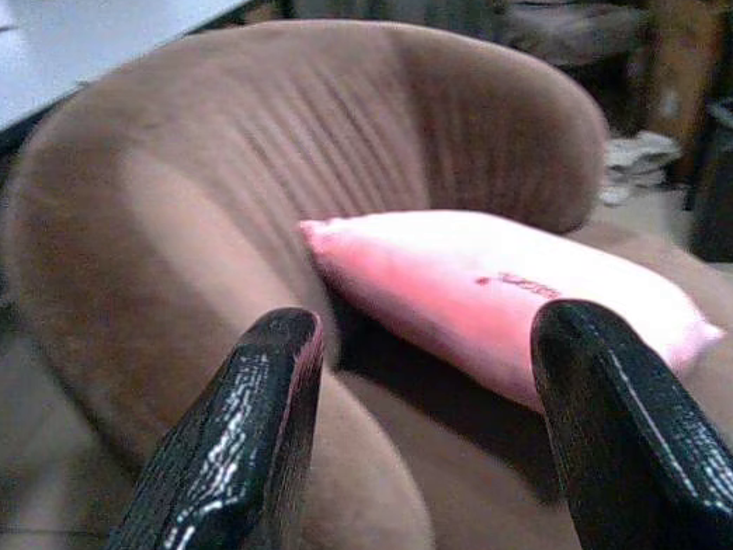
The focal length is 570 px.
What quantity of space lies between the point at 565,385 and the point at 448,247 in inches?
19.41

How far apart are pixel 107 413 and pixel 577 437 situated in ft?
1.054

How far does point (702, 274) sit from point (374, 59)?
1.776ft

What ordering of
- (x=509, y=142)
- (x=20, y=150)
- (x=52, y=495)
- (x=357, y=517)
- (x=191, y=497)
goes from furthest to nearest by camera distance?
1. (x=52, y=495)
2. (x=509, y=142)
3. (x=20, y=150)
4. (x=357, y=517)
5. (x=191, y=497)

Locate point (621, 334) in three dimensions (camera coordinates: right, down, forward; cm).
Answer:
(3.6, 0.9, 8.1)

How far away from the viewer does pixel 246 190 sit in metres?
0.575

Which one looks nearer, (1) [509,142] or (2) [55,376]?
(2) [55,376]

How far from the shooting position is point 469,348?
0.515 m

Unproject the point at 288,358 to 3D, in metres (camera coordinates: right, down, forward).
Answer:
(-0.010, 0.011, 0.076)

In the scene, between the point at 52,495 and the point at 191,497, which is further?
the point at 52,495

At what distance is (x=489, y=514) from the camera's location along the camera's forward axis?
0.503 m

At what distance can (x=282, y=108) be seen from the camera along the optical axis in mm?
666

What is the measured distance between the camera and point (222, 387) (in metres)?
0.071

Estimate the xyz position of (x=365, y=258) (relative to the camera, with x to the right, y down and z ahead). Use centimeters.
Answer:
(-0.1, -1.7, 59.7)

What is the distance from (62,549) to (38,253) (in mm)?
726

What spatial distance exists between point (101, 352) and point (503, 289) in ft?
1.074

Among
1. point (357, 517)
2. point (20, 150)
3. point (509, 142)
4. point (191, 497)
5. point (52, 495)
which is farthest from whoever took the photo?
point (52, 495)

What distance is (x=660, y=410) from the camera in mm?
66

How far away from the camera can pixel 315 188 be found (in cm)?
67.2

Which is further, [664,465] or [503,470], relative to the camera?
[503,470]

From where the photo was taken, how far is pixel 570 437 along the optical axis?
8.7cm

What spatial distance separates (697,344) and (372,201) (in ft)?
1.333

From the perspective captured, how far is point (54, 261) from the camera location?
1.301 ft
